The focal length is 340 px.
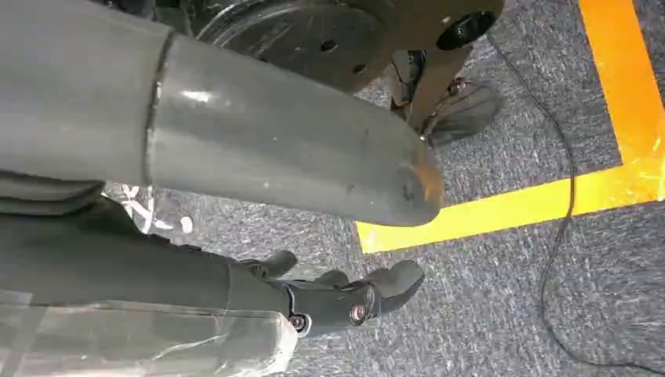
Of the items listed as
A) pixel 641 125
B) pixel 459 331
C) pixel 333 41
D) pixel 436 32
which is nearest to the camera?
pixel 333 41

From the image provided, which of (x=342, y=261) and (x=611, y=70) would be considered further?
(x=342, y=261)

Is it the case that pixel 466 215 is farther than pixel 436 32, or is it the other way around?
pixel 466 215

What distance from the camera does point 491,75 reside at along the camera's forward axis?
23.58 inches

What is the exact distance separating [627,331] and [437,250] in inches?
11.84

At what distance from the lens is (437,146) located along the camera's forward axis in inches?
25.38

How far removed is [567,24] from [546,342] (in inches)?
20.60

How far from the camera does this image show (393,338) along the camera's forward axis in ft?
2.267

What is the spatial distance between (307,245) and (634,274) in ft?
1.910

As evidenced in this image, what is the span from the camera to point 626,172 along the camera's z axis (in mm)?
511

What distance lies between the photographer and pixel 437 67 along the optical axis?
0.345 meters

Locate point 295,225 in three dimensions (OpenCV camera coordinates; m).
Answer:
(-0.089, 0.080, 0.799)

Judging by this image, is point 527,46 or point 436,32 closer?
point 436,32

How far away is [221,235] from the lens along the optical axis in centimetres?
90.6

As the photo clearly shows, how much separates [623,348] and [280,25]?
670 millimetres

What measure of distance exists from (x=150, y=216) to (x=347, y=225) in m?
0.628

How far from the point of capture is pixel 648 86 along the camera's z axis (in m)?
0.499

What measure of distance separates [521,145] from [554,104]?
0.263 ft

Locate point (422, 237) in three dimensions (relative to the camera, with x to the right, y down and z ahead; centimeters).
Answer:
(17.5, 9.1, 66.5)

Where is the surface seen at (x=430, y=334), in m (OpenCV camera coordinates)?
(0.188, 0.278, 0.656)

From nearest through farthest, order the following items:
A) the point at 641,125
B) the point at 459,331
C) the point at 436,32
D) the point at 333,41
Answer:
the point at 333,41
the point at 436,32
the point at 641,125
the point at 459,331

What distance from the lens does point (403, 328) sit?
68.2cm

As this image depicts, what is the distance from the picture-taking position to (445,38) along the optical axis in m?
0.291
